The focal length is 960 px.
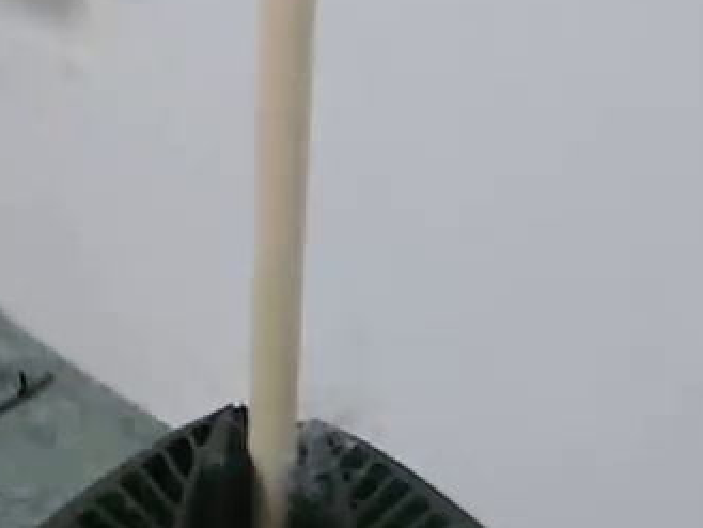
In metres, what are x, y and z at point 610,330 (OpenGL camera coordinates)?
(0.103, -0.026, -0.385)

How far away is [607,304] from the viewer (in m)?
0.38

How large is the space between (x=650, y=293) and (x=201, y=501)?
29.2 cm

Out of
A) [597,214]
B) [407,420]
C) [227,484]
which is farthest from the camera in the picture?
[407,420]

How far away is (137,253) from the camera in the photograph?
1.819ft

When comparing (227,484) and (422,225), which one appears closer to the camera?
(227,484)

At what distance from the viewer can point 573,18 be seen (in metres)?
0.36

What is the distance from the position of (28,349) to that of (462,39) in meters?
0.34

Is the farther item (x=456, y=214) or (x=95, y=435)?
(x=95, y=435)

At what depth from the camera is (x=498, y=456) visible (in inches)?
17.05

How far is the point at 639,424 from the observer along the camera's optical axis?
38.8cm

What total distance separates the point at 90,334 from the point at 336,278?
0.21 meters

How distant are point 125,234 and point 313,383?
0.497ft

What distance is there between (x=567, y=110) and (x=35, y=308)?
396 mm

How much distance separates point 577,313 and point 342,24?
0.16 metres

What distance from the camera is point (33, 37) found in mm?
568

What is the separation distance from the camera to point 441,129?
0.41 metres

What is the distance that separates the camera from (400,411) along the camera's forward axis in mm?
462

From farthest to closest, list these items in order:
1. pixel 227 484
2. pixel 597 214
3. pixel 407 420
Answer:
pixel 407 420 → pixel 597 214 → pixel 227 484

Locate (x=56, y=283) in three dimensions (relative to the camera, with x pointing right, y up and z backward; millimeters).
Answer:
(-187, -12, -609)

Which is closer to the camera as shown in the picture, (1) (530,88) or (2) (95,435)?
(1) (530,88)

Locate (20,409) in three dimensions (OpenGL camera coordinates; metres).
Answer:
(-0.184, -0.080, -0.535)

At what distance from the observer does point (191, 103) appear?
499 mm
